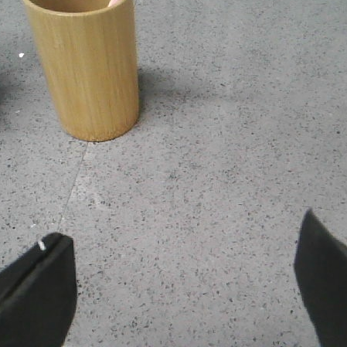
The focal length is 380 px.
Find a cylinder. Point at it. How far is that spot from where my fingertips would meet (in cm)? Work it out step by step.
Where the fingertips would meet: at (185, 256), depth ≈ 11.7 cm
Cylinder: at (85, 62), depth ≈ 29.1 cm
Ahead = object depth - fingertip depth = 29.1 - 11.7 = 17.4 cm
Right of the fingertips ≈ -7.2 cm
Down from the fingertips ≈ -10.1 cm
Straight-line distance = √(ahead² + right² + down²) = √(17.4² + (-7.2)² + (-10.1)²) = 21.4 cm
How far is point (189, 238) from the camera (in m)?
0.30
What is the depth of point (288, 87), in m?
0.41
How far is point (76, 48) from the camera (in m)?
0.28
